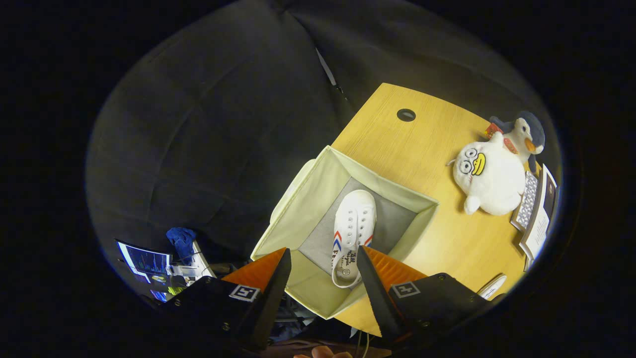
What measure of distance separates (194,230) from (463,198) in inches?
42.45

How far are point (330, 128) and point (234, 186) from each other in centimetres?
62.6

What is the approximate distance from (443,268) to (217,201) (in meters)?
0.872

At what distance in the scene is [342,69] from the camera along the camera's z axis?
1.757 ft

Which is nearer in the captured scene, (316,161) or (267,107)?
(316,161)

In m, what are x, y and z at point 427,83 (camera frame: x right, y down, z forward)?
(0.321, -0.364, 0.331)

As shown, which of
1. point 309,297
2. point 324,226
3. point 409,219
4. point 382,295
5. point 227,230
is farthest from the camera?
point 227,230

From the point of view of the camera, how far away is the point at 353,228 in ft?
0.882

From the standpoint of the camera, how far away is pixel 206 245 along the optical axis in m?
0.725

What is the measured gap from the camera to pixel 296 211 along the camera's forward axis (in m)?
0.276

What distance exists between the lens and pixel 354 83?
1.960ft

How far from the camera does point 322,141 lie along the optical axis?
2.982 ft

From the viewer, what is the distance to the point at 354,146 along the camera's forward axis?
41.7cm

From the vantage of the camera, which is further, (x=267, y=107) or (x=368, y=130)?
(x=267, y=107)

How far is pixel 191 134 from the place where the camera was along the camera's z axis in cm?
40.0

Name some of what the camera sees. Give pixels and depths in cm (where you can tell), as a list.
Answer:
- penguin plush [526, 132]
- wooden counter [437, 238]: 27.0 cm
- blue cloth [181, 238]
- white plush duck [489, 179]
- lit screen [144, 263]

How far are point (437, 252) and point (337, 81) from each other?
0.877 m

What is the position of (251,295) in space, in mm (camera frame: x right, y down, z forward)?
(-39, 67, 61)
